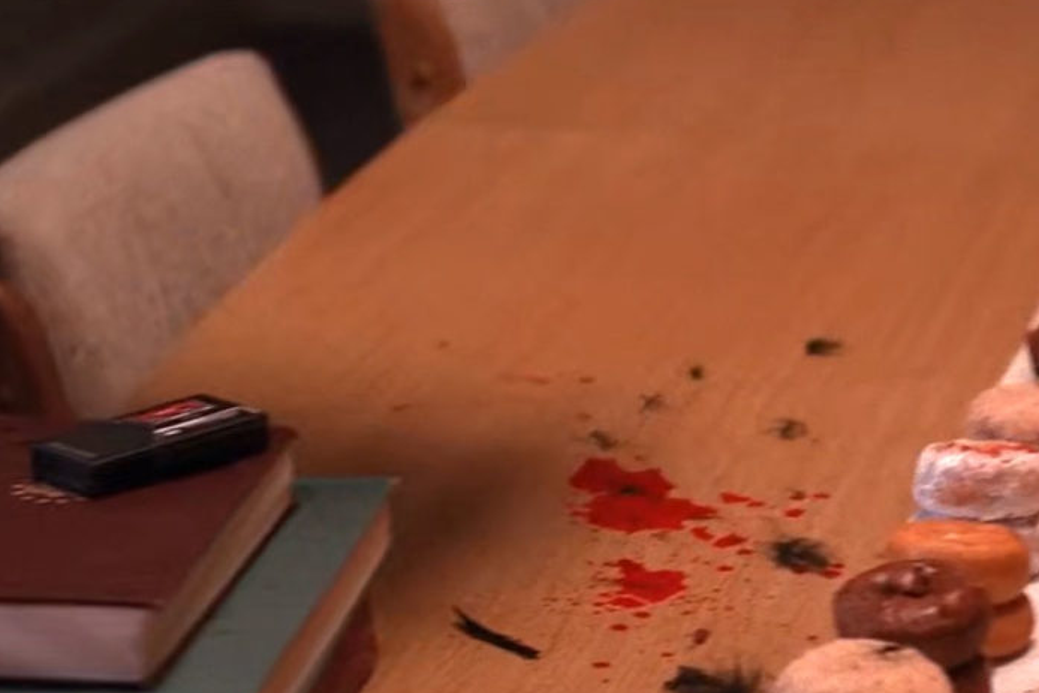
longest extent of the chocolate glazed donut at column 915, row 611: 0.08 meters
sensor-to-chocolate glazed donut at column 915, row 611 distance: 1.89 meters
the chair at column 114, row 238 distance to camera: 2.61 meters
